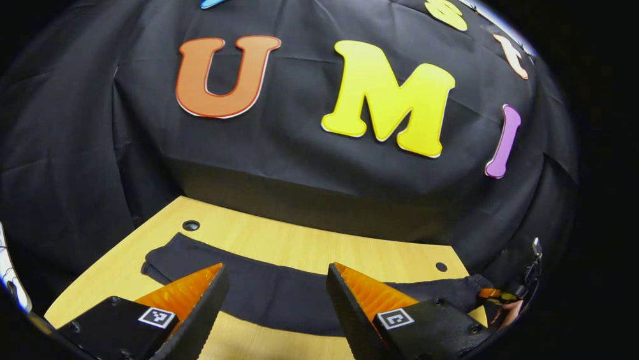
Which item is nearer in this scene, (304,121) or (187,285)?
(187,285)

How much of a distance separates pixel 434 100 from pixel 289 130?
0.405 meters

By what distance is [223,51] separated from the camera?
1.322 ft

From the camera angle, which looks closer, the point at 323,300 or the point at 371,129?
the point at 323,300

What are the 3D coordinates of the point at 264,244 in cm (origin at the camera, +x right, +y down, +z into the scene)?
(-14.2, 19.6, 50.1)

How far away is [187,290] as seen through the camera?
83 millimetres

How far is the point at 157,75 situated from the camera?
393 mm

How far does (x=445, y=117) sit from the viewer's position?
46.5cm

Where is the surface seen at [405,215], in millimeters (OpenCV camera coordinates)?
(275, 122, 598)

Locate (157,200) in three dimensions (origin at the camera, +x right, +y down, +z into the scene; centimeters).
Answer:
(-60.1, 8.4, 58.4)

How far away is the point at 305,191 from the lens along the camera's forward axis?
0.549 meters

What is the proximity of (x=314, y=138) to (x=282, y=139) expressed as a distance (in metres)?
0.081

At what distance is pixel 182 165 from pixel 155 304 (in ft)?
1.899

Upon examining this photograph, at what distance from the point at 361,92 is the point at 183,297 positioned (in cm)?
51.7

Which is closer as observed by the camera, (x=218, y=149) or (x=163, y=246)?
(x=163, y=246)

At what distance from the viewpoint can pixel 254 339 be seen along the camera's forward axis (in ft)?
0.781

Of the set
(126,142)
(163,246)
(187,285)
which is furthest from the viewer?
(126,142)

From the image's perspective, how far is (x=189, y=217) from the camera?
50.7 cm

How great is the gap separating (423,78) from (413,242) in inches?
24.32

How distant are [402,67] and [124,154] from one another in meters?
0.910

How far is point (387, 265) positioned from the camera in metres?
0.544

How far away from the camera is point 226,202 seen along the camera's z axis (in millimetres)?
598

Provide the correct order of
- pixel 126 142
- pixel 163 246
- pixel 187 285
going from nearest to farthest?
pixel 187 285
pixel 163 246
pixel 126 142
